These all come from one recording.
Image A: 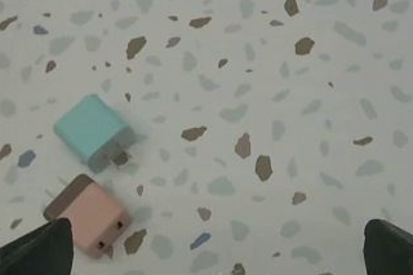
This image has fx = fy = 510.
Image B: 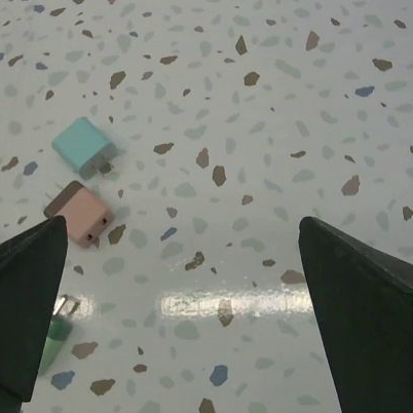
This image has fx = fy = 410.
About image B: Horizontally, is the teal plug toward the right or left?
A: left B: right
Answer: A
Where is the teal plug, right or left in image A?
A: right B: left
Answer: B
